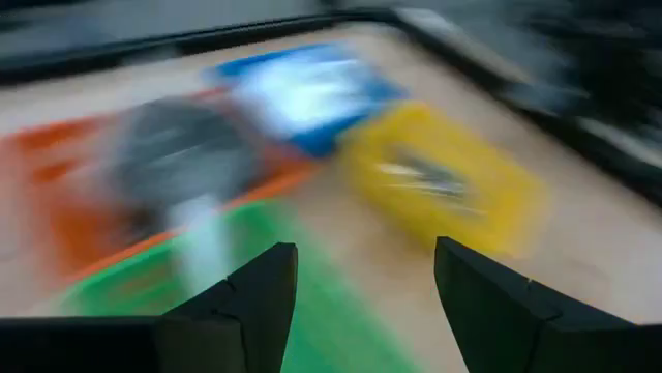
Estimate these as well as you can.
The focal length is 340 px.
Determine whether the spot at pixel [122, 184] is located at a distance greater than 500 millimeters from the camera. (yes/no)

No.

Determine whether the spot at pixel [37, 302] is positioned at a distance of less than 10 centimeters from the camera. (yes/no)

No.

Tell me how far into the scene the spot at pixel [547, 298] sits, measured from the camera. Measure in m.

0.066 meters.

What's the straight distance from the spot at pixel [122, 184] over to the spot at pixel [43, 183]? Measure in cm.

5.5 centimeters.

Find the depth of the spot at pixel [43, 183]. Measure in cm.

20.8 centimeters.

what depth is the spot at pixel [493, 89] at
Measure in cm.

54.7 centimeters.

